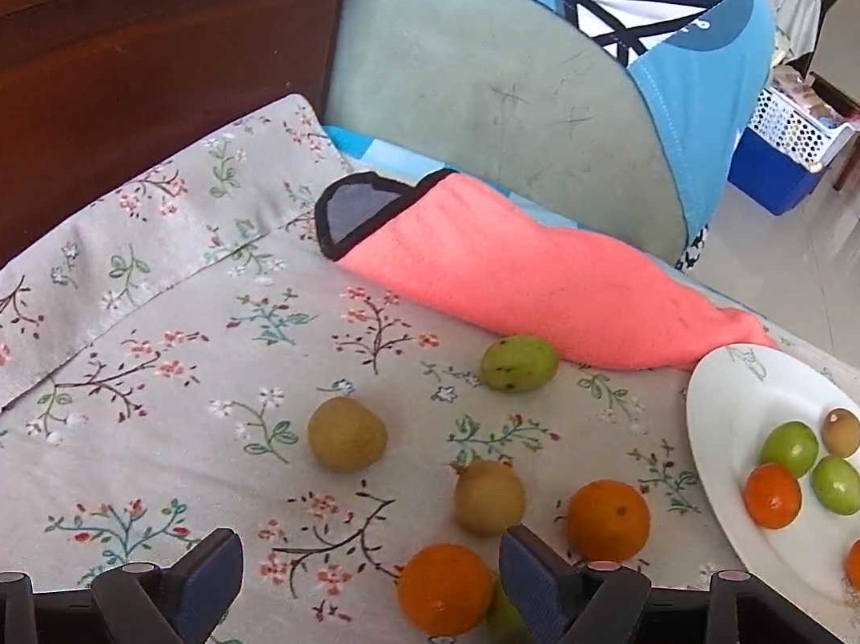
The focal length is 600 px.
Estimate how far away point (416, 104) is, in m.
0.433
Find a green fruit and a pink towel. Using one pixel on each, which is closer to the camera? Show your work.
Green fruit: pixel (517, 364), depth: about 26.4 cm
Pink towel: pixel (451, 245), depth: about 30.7 cm
Depths: 26.4 < 30.7
Answer: green fruit
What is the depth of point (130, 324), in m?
0.267
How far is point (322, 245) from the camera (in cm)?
32.8
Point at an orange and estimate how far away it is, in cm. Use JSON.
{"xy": [446, 584], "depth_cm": 18.3}
